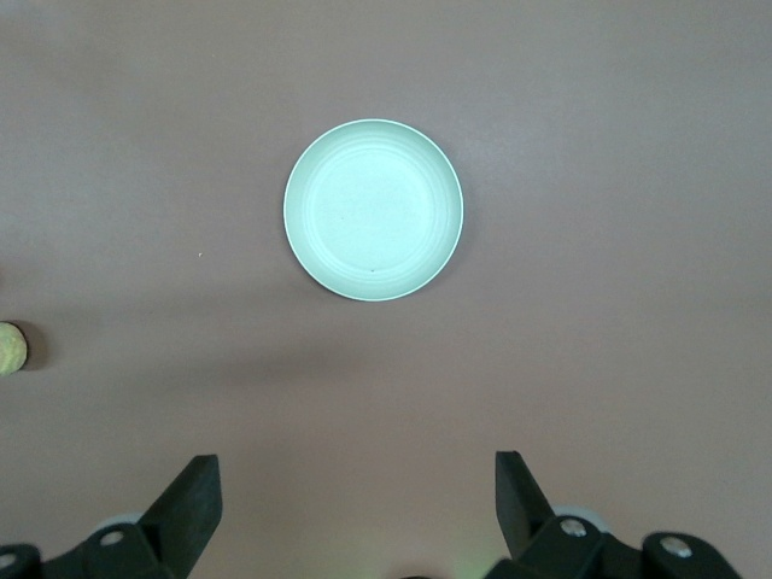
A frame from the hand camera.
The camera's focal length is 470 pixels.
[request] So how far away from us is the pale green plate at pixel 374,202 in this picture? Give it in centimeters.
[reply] 59.8 centimeters.
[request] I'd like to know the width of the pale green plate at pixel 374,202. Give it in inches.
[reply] 8.8 inches.
